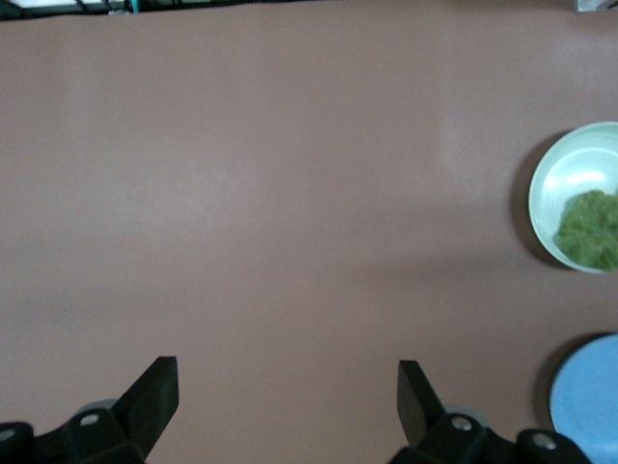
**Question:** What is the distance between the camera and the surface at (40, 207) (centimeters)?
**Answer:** 53.2 cm

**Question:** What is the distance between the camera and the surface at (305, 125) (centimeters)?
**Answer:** 51.9 cm

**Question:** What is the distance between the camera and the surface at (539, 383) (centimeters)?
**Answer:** 54.4 cm

